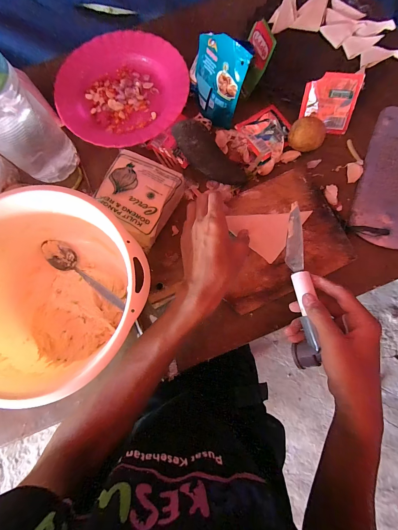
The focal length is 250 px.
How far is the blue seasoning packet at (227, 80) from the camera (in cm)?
36.9
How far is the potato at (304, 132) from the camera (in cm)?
38.1
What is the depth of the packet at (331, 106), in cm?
38.8
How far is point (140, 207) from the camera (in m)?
0.351
